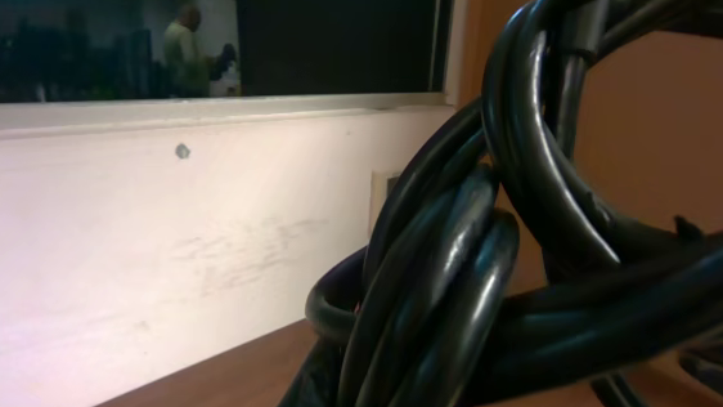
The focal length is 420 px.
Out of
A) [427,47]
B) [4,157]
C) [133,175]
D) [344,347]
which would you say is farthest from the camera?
[427,47]

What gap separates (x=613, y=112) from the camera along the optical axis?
26.24 inches

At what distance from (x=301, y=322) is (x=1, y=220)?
1.506 ft

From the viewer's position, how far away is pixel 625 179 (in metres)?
0.67

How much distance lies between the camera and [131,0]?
19.97 inches

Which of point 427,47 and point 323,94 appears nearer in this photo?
point 323,94

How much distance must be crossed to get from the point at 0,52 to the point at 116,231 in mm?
222

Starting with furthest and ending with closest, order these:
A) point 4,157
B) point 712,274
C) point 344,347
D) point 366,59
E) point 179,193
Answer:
point 366,59 → point 179,193 → point 4,157 → point 344,347 → point 712,274

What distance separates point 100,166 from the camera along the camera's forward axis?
0.49 m

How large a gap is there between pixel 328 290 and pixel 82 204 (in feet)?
1.67

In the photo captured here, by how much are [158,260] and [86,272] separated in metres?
0.08

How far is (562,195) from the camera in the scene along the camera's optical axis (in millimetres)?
65

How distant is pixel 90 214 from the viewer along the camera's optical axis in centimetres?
49.9

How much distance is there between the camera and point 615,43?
7.9cm

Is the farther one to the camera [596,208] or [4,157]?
[4,157]

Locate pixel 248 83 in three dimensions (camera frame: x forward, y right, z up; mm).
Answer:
(629, -168, 180)

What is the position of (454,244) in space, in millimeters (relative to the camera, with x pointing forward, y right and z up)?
(64, 14, -6)

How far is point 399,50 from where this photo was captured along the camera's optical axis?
806 mm

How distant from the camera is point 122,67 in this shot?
20.43 inches

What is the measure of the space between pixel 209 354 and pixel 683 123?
2.624 ft

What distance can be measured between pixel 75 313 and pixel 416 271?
59.2 centimetres

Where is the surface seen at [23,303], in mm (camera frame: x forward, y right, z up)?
(480, -384, -113)

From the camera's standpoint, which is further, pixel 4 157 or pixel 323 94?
pixel 323 94
